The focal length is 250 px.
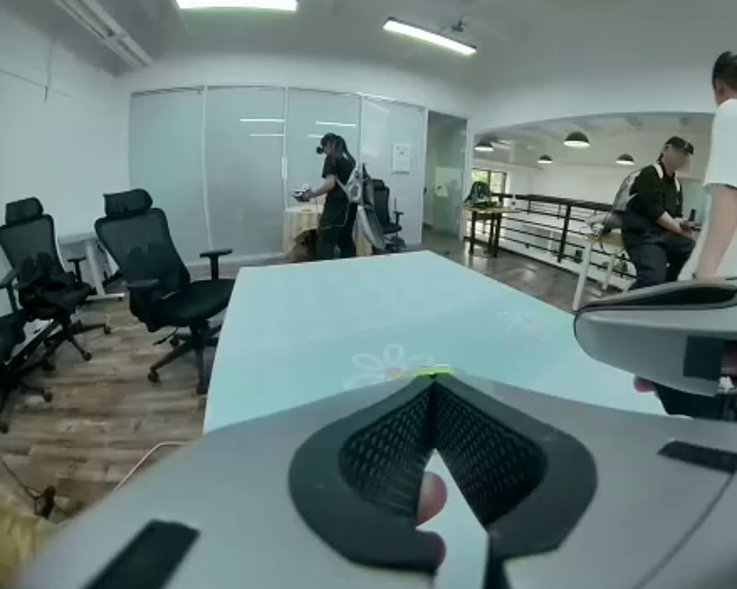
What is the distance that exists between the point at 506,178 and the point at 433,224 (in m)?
1.75

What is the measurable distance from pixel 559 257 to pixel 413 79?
3.70 meters

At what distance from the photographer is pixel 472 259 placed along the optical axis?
3436 mm

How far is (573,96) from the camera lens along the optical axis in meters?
1.81

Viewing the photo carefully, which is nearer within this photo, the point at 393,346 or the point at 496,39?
the point at 393,346

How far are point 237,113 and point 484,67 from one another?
4.01 meters

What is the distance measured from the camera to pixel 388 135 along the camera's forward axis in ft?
11.33

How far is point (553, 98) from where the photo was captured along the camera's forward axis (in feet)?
6.74

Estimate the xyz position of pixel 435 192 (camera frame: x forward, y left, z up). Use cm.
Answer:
(450.3, -126.0, 198.5)

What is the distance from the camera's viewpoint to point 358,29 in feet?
8.29

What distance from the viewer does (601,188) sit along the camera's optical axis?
256.1cm

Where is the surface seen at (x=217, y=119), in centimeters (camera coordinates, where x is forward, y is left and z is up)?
(261.2, 201.6, 206.8)

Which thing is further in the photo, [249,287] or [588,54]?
[588,54]

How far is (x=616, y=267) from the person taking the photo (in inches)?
85.74

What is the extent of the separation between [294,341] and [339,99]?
148.20 inches

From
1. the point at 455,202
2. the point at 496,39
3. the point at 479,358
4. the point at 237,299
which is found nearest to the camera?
the point at 479,358

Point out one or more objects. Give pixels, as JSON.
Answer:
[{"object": "vegetable", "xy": [432, 373]}]

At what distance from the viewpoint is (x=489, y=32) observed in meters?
2.18
